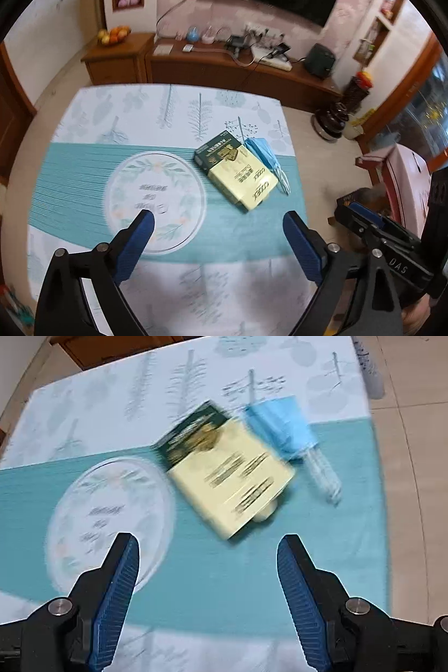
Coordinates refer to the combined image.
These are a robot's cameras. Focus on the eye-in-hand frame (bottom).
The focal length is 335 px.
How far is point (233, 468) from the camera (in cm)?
35.5
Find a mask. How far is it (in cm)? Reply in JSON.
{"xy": [282, 427], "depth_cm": 37.4}
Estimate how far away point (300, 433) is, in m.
0.368
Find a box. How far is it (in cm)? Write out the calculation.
Position in the image: (225, 472)
Edges: (190, 503), (256, 435)
Size in the image = √((256 − 190)² + (503 − 435)²) = 95 px
True size ≈ 10.2 cm
Depth = focal length × true size ÷ size in the image = 335 × 10.2 ÷ 95 = 36.0 cm
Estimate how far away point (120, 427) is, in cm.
50.6
